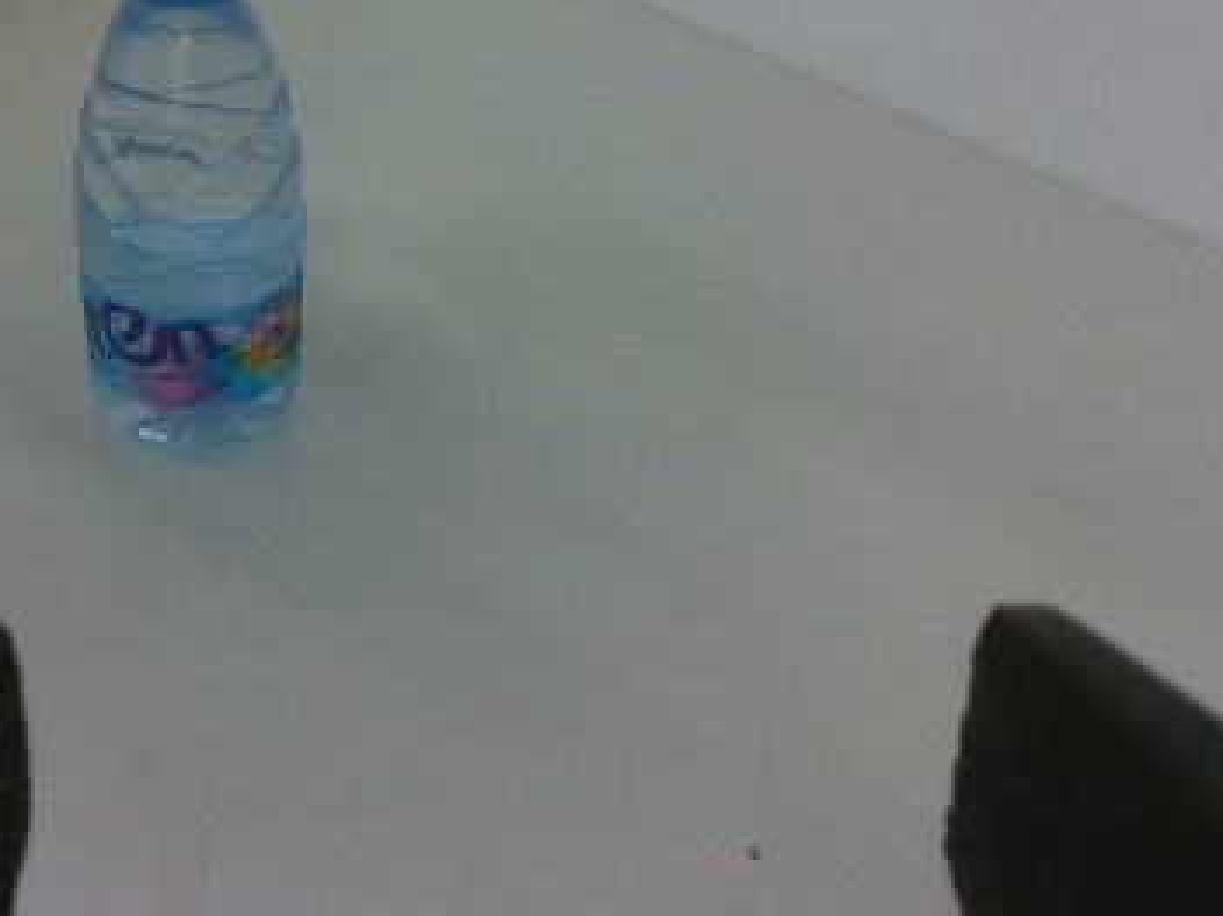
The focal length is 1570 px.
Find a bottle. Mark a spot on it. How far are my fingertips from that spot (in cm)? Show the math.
Where the fingertips would meet: pixel (493, 722), depth ≈ 11.9 cm
Bottle: pixel (189, 151), depth ≈ 39.9 cm
Forward = object depth - fingertip depth = 39.9 - 11.9 = 28.0 cm
Right of the fingertips ≈ -6.0 cm
Down from the fingertips ≈ -6.9 cm
Total distance = √(forward² + right² + down²) = √(28.0² + (-6.0)² + (-6.9)²) = 29.5 cm
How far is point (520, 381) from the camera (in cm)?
50.5
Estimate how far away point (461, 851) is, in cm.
37.2
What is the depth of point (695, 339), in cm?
52.6
